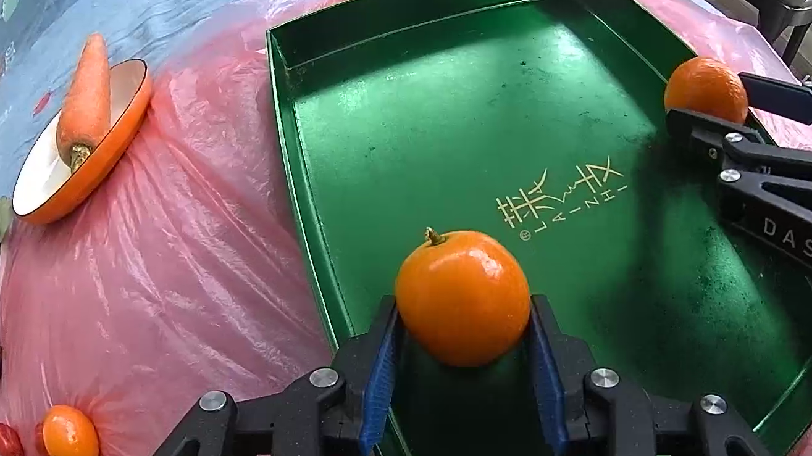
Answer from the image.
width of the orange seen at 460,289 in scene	4.0 cm.
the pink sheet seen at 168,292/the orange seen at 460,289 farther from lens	The pink sheet.
